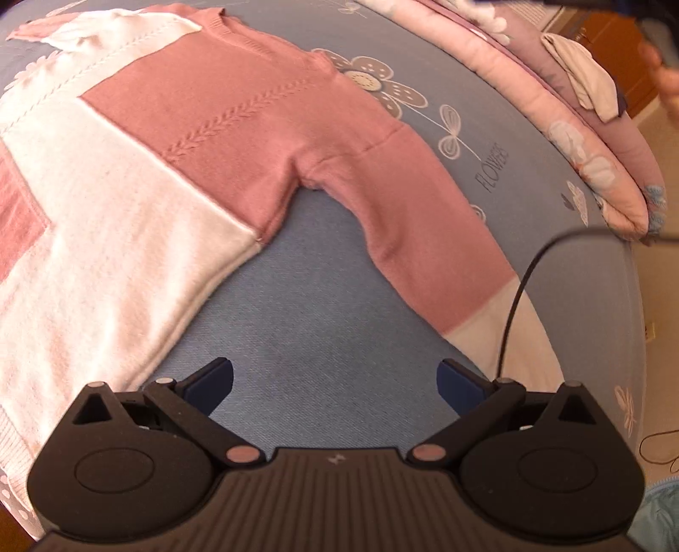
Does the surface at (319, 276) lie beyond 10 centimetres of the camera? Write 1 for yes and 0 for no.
1
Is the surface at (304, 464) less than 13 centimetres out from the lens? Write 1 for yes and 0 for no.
1
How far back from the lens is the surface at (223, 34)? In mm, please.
Somewhere near 293 millimetres.
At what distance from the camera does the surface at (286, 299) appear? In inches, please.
I'd say 8.3 inches.
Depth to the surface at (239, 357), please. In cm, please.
About 18.7 centimetres.
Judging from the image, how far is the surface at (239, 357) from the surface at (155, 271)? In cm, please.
~8.1 centimetres
